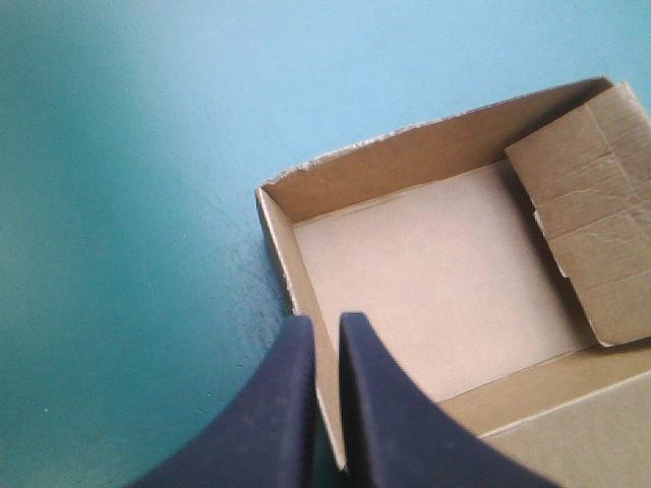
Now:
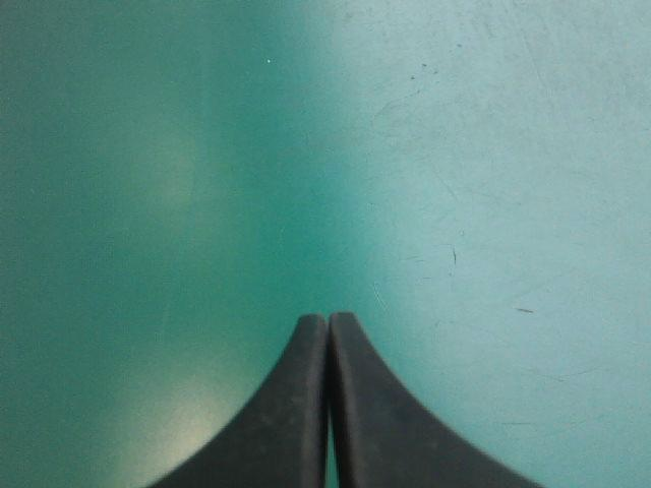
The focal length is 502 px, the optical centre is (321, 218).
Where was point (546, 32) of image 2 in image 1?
hidden
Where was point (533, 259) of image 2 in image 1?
out of view
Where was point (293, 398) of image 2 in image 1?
on the gripper
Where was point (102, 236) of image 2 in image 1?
out of view
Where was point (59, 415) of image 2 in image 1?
out of view
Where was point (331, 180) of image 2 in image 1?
out of view
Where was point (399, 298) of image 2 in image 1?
out of view
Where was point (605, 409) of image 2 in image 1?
out of view
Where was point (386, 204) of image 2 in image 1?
out of view
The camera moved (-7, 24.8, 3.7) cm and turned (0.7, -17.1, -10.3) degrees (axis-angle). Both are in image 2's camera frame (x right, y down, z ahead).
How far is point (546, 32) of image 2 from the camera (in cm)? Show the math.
In image 1: hidden, so can't triangulate
Depth by eye: about 36.3 cm
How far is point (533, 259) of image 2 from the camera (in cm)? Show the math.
In image 1: out of view, so can't triangulate
Depth by eye: about 30.9 cm
